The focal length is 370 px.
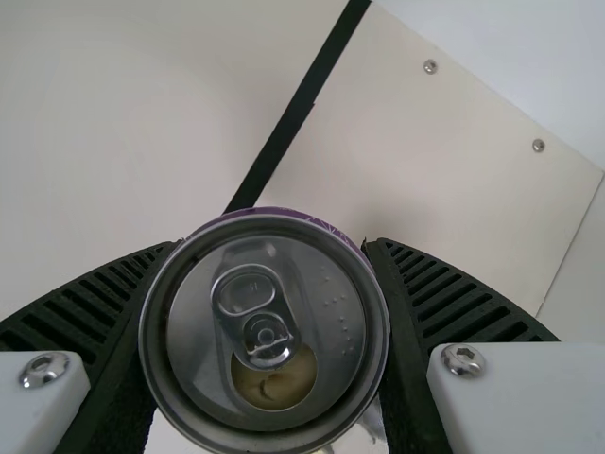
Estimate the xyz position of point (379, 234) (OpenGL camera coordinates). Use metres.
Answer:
(0.070, -0.007, -0.339)

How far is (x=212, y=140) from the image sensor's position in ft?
1.019

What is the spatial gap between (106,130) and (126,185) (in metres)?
0.046

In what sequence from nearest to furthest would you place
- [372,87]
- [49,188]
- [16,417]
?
[16,417] → [49,188] → [372,87]

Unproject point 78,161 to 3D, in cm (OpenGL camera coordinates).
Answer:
(-17.7, 5.2, -29.1)

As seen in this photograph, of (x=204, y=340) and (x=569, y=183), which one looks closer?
(x=204, y=340)

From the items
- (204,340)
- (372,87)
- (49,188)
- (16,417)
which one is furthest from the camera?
(372,87)

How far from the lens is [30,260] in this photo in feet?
0.929

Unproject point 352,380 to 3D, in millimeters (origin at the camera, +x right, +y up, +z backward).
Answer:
(11, -35, -84)

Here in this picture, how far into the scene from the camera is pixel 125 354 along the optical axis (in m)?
0.076

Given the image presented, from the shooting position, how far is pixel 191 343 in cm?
8.3

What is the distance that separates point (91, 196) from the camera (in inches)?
11.50

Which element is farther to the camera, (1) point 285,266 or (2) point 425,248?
(2) point 425,248

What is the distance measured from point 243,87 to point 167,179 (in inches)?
3.96

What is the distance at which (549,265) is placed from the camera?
37.5 centimetres

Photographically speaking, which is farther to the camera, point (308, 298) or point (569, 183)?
point (569, 183)

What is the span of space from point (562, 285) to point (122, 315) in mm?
413

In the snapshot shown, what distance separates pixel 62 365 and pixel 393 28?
371 millimetres

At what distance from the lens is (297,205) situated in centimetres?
32.4

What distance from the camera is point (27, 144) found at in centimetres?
28.4

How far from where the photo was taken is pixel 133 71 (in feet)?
0.981

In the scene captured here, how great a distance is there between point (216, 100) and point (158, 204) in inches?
3.92

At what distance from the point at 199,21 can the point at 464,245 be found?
12.27 inches
